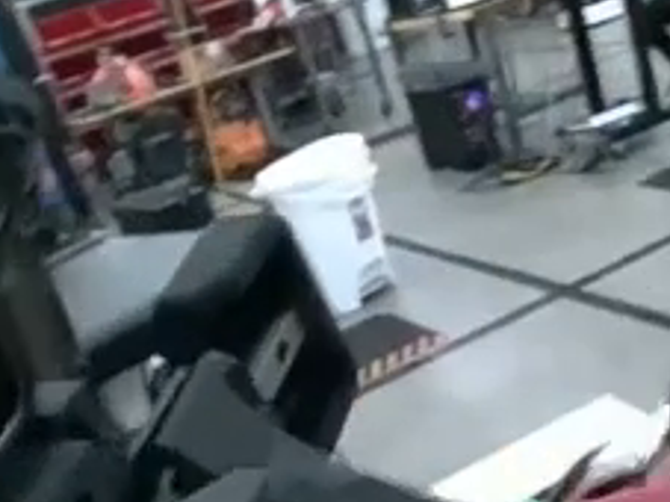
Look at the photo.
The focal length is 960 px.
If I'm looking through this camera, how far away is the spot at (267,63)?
545 centimeters
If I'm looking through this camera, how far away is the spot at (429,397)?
291 centimeters
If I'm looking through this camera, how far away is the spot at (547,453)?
76 centimeters
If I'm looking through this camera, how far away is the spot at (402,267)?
417 centimeters
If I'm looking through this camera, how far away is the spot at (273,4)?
539 centimeters
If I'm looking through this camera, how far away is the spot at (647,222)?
372 centimeters
